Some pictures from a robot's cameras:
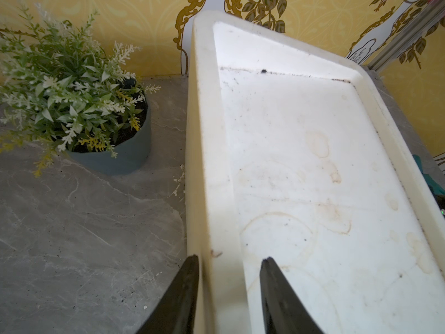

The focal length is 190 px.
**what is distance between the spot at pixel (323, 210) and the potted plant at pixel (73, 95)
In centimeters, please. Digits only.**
25.1

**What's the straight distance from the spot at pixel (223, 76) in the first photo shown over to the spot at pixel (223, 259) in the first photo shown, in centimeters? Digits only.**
13.3

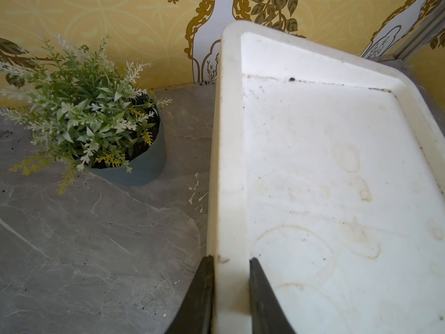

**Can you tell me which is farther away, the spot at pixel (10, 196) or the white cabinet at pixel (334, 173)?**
spot at pixel (10, 196)

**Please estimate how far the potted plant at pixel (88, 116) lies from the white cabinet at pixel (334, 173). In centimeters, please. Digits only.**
22.9

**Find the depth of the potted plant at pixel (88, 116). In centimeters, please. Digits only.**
18.9

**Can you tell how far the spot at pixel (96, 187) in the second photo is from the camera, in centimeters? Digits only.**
34.2

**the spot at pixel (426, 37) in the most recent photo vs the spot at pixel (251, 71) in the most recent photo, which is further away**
spot at pixel (426, 37) in the most recent photo

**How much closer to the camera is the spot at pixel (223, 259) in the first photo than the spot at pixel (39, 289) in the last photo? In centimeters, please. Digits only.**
20.7

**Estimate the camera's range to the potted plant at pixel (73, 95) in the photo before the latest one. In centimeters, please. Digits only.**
19.1

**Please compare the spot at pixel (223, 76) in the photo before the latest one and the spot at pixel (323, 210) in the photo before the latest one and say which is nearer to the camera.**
spot at pixel (323, 210) in the photo before the latest one

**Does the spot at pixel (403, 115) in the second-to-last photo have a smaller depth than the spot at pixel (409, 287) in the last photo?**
Nope.

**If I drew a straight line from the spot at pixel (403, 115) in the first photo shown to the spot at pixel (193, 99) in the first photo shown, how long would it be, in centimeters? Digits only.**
80.5

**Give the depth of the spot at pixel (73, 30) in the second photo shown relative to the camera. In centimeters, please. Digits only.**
32.4

